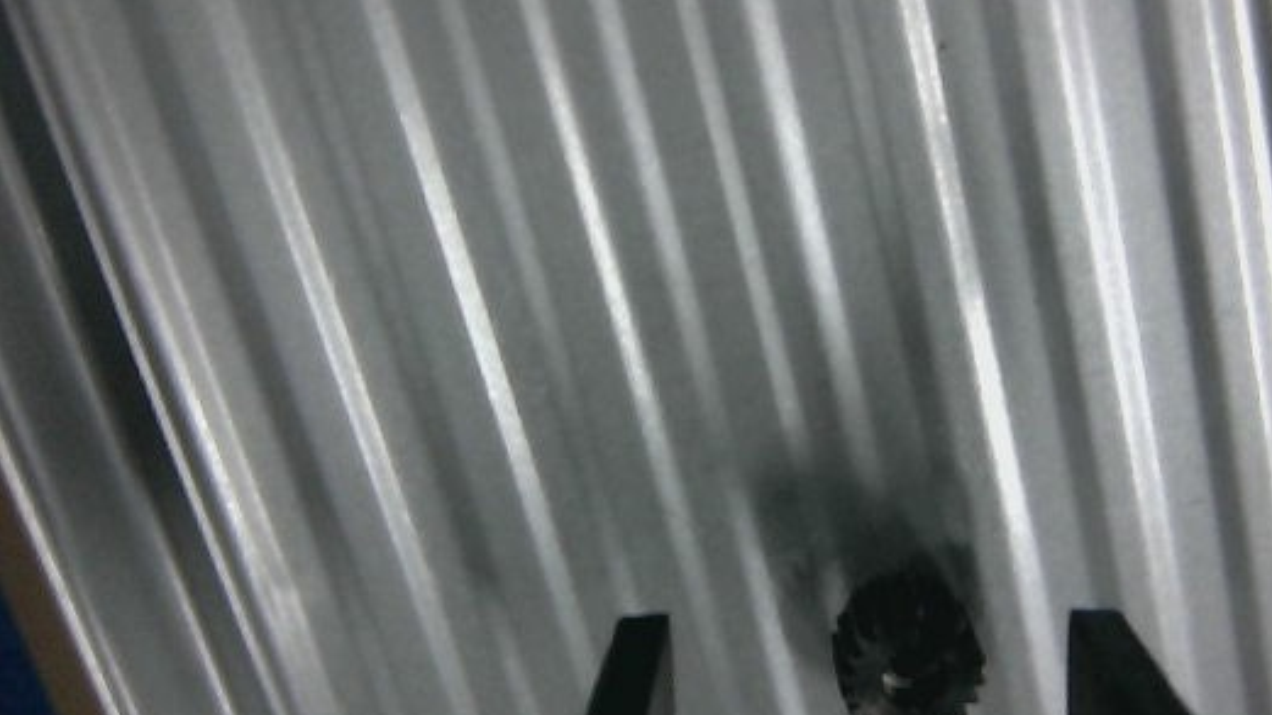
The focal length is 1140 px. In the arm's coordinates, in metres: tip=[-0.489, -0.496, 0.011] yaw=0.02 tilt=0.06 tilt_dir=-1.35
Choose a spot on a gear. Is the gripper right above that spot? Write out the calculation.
Gear: at (907, 647)
Spot straight below the gripper: (865, 659)
Error right in the image ≈ 0.006 m
Error up in the image ≈ 0.001 m
Image right, in the arm's axes = (cos(yaw), sin(yaw)) = (cos(0.02), sin(0.02)) = (1.000, 0.020)
Image up, in the arm's axes = (-sin(yaw), cos(yaw)) = (-0.020, 1.000)
Move = error right × image right + error up × image up = 0.006 × (1.000, 0.020) + 0.001 × (-0.020, 1.000) = (0.006, 0.001) m
Target = tip + move = (-0.489, -0.496) + (0.006, 0.001) = (-0.483, -0.495) m
Length of the move = √(0.006² + 0.001²) = 0.006 m
Lined up (within 0.02 m)? 0.006 < 0.02, so yes
